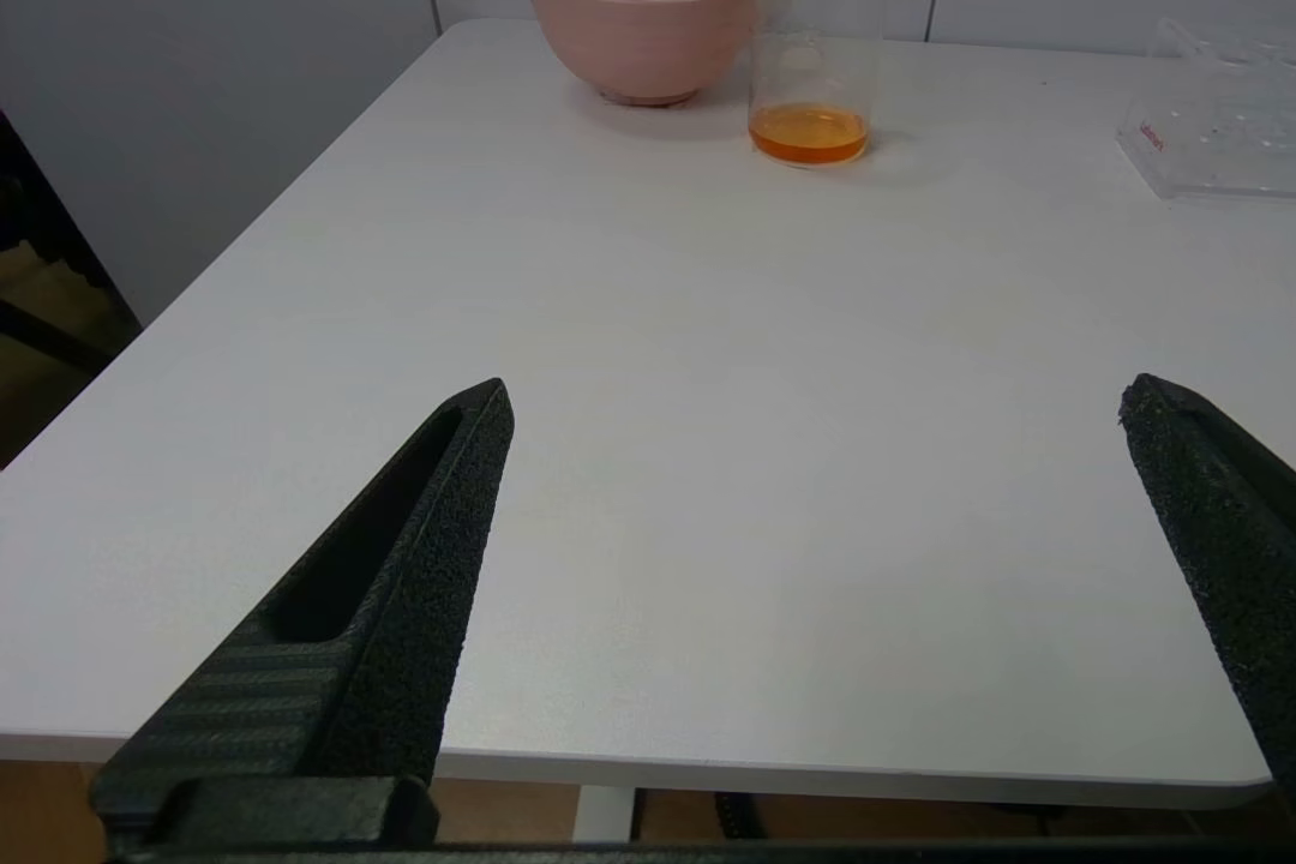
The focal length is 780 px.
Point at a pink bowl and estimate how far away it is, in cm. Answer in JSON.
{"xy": [648, 49], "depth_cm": 45.7}
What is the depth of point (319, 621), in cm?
7.9
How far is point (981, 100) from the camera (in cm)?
53.8
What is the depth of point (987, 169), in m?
0.466
